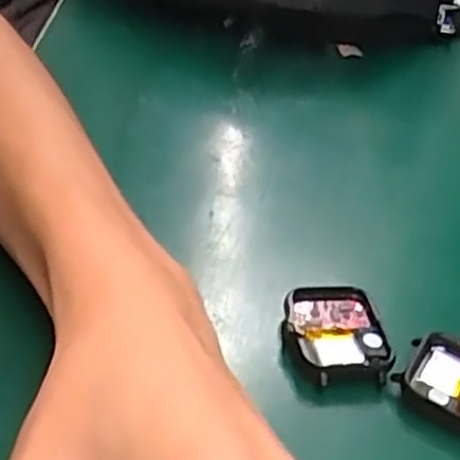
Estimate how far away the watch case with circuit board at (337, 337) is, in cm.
28.6
